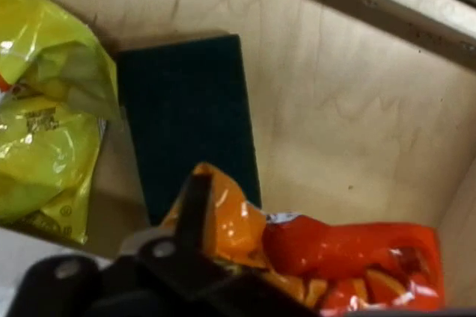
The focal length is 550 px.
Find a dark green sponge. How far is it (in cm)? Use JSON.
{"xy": [186, 101], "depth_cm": 30.7}
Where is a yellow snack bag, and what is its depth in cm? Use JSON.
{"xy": [13, 122], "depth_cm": 29.1}
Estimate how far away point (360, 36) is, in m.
0.330
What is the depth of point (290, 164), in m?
0.348
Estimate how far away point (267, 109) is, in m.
0.336
